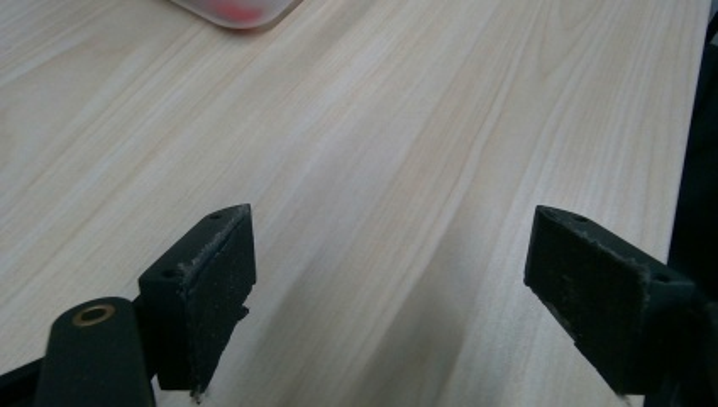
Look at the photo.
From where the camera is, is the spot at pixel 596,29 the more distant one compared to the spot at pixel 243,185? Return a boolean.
true
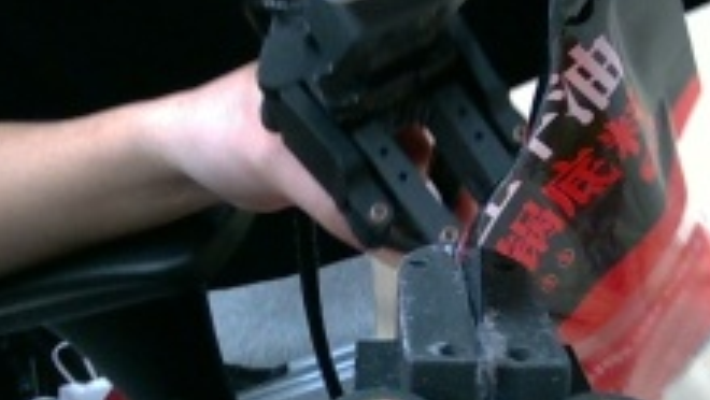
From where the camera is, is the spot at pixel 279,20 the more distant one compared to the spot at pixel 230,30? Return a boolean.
false
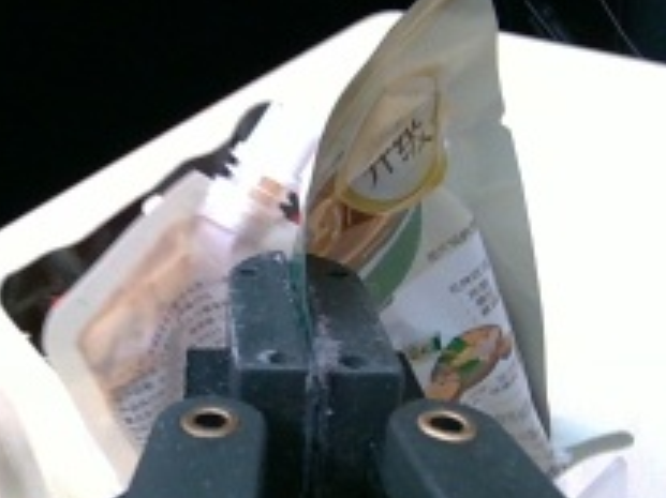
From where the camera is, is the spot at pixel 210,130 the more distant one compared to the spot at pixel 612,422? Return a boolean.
true
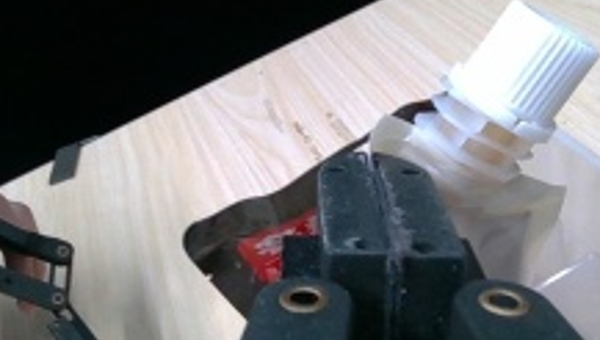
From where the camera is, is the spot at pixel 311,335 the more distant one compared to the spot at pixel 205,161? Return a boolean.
false
